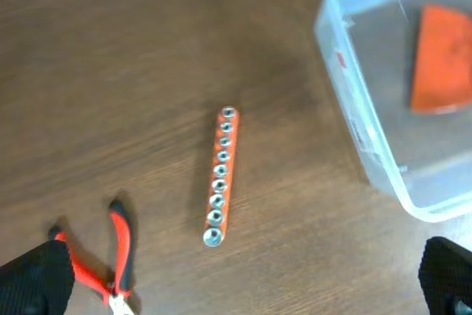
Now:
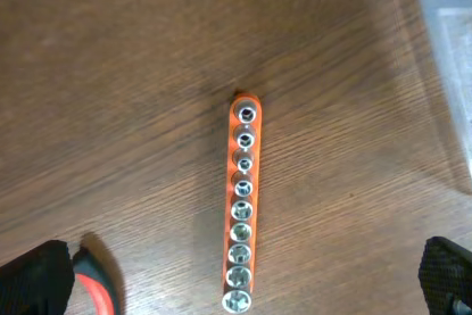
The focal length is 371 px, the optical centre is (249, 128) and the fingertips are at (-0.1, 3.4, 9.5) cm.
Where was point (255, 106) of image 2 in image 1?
[234, 111]
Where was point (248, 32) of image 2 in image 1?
[234, 74]
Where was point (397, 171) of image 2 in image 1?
[320, 163]
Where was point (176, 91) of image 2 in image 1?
[191, 103]
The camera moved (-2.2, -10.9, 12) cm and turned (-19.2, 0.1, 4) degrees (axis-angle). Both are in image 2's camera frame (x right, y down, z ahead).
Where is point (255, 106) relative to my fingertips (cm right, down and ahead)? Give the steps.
Match in image 1: (234, 111)
Lens distortion: small
Without the rotation = (234, 111) rotated by (19.2, -0.1, -4) degrees = (226, -19)
Disparity in y = -19 - 106 = -125 px
Pixels from centre = -19 - 128 = -147 px
Depth = (focal length * move down - pixels from centre * move ahead) / disparity = (371 * (-10.9) - (-147) * 12) / (-125) = (-4043.9 - (-1764)) / (-125) = -2279.9 / (-125) = 18.2 cm
Right of the camera = (x - centre x) * depth / focal length = (255 - 249) * 18.2 / 371 = 0.3 cm
Down from the camera = (y - centre y) * depth / focal length = (106 - 128) * 18.2 / 371 = -1.1 cm
From the fingertips = (right, down, depth) - fingertips = (0.3, -1.1, 18.2) - (-0.1, 3.4, 9.5) = (0.4, -4.5, 8.7) cm
Between the fingers? no
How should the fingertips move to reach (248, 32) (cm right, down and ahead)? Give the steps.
Match in image 1: (234, 74)
Lens distortion: small
Without the rotation = (234, 74) rotated by (19.2, -0.1, -4) degrees = (223, -63)
Disparity in y = -63 - 32 = -95 px
Pixels from centre = -63 - 128 = -191 px
Depth = (focal length * move down - pixels from centre * move ahead) / disparity = (371 * (-10.9) - (-191) * 12) / (-95) = (-4043.9 - (-2292)) / (-95) = -1751.9 / (-95) = 18.4 cm
Right of the camera = (x - centre x) * depth / focal length = (248 - 249) * 18.4 / 371 = 0.0 cm
Down from the camera = (y - centre y) * depth / focal length = (32 - 128) * 18.4 / 371 = -4.8 cm
From the fingertips = (right, down, depth) - fingertips = (0.0, -4.8, 18.4) - (-0.1, 3.4, 9.5) = (0.1, -8.2, 8.9) cm
Between the fingers? no
